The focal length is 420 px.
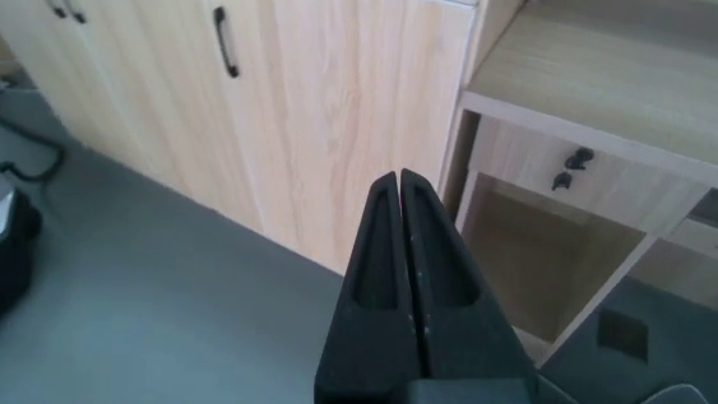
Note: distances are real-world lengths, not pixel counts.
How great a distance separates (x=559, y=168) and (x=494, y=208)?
0.578 metres

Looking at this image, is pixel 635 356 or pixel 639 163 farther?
pixel 635 356

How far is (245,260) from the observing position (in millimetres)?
1099

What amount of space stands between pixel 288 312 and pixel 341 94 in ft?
1.912

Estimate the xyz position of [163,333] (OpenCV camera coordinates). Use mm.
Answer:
(-457, 310, 973)

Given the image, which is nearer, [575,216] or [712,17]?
[712,17]

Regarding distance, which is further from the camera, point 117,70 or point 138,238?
point 138,238

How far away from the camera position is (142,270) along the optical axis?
42.10 inches

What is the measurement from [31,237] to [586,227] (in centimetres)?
147.3

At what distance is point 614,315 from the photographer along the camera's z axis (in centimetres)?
109.2

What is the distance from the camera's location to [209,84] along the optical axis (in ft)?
2.591

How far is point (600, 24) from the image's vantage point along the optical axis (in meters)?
0.683

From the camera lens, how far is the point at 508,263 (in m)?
1.044

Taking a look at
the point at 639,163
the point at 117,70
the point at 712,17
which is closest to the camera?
the point at 639,163

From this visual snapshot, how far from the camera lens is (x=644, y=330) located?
1.064m

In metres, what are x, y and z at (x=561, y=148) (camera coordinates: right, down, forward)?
(0.274, -0.072, 0.561)

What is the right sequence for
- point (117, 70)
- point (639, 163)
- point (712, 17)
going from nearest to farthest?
point (639, 163)
point (712, 17)
point (117, 70)

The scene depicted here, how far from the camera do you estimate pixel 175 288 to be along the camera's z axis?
3.420 ft

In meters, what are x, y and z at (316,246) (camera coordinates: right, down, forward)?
(-0.100, 0.110, 1.007)

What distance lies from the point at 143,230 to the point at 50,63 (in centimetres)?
46.6

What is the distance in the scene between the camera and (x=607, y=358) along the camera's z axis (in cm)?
102.4

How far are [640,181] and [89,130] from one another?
129.0cm

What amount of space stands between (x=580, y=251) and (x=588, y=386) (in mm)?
327
